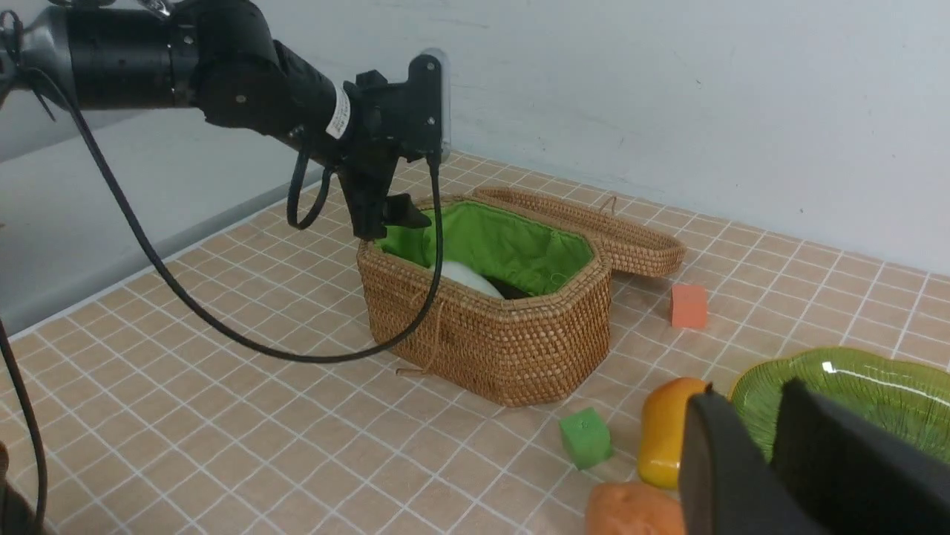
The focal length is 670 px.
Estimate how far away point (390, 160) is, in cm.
52.5
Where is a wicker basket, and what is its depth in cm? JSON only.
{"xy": [519, 348], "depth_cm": 61.0}
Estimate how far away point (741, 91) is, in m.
0.829
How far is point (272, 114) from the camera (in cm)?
43.1
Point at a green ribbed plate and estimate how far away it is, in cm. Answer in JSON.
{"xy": [892, 391], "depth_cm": 62.0}
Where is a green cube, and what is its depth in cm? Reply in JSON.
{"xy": [585, 433], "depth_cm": 58.7}
